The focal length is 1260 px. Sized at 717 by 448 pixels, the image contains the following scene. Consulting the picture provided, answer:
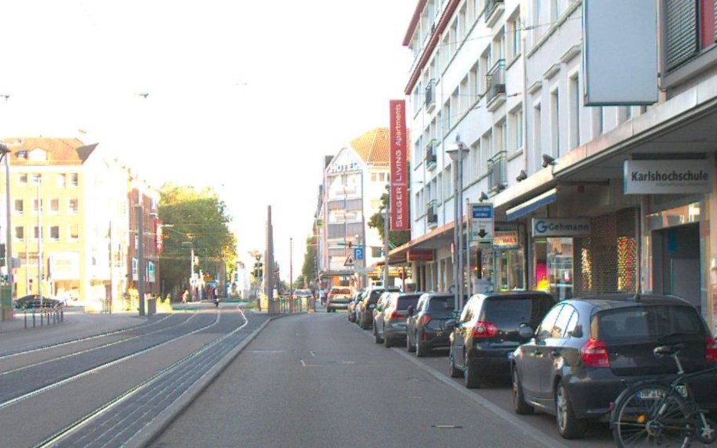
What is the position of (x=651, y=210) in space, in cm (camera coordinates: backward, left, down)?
(-2401, -556, -24)

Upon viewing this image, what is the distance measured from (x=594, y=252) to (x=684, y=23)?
781 centimetres

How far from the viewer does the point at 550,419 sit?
49.8ft

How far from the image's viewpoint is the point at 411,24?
2801 inches

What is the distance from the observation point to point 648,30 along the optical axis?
900 inches

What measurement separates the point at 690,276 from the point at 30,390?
485 inches

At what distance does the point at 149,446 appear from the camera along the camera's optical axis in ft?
39.7

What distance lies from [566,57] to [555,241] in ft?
16.2

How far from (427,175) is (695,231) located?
43.5 meters

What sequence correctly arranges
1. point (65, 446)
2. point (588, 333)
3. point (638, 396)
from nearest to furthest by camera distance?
point (638, 396) < point (65, 446) < point (588, 333)

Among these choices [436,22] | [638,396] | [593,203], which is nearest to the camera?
[638,396]

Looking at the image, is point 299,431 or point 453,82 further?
point 453,82

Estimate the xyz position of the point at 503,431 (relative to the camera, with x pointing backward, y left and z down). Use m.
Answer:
(-14.08, -1.63, 2.22)

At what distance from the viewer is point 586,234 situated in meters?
27.9

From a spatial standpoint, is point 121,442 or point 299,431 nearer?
point 121,442

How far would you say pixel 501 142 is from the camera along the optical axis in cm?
4376

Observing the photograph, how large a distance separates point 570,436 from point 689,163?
8.13 meters

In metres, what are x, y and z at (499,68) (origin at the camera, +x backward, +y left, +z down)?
(-43.90, -4.85, -5.12)

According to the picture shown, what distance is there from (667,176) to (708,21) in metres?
2.69

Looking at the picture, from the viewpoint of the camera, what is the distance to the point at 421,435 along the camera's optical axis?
13.6 m

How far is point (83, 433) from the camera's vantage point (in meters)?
13.0

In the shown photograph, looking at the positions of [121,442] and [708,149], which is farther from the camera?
[708,149]

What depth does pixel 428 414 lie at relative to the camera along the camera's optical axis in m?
16.0
